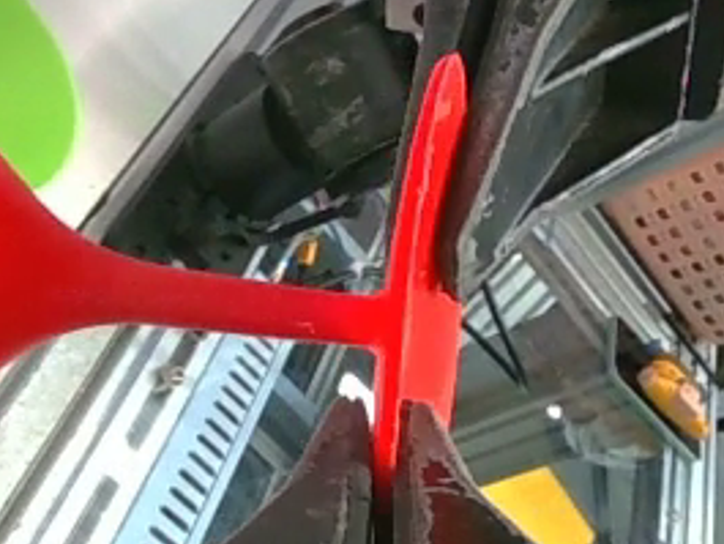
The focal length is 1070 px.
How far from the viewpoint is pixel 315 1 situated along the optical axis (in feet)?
2.468

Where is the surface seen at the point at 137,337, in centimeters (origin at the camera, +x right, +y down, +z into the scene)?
(-10.7, 3.2, 51.4)

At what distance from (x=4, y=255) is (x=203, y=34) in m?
0.519

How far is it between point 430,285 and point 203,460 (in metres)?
0.377

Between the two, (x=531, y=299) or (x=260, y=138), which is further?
(x=531, y=299)

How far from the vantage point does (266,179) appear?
1.806ft

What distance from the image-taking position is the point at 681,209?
0.958 metres

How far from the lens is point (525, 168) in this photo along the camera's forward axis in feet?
0.583

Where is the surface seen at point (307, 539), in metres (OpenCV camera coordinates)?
(-0.005, 0.024, 0.095)

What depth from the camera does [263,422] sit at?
555 millimetres

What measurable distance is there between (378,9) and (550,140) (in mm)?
328

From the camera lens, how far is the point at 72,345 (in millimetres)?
484

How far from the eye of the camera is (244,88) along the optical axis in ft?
2.087

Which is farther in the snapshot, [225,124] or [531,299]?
[531,299]

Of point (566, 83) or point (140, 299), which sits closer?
point (140, 299)

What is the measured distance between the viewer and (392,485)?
0.124 m

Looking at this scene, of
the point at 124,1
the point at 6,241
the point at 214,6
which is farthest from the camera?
the point at 214,6

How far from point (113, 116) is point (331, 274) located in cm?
16.3

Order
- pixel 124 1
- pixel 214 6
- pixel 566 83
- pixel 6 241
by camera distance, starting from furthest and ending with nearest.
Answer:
pixel 214 6 → pixel 124 1 → pixel 566 83 → pixel 6 241

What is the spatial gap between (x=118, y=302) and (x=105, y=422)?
34.2cm

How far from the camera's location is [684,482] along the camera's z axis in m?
0.906

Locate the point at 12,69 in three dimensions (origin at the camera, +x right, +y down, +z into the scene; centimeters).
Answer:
(-10.2, -5.9, 31.5)

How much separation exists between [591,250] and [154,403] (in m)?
0.539
